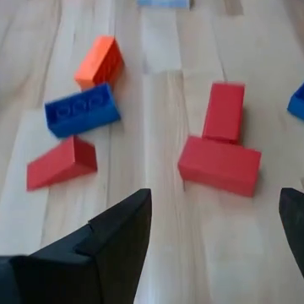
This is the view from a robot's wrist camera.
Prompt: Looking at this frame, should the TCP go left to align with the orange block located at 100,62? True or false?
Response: true

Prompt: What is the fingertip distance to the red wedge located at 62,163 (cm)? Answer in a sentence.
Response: From the fingertips, the distance to the red wedge located at 62,163 comes to 17.2 centimetres.

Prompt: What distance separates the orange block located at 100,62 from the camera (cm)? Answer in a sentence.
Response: The orange block located at 100,62 appears at a camera distance of 27.4 centimetres.

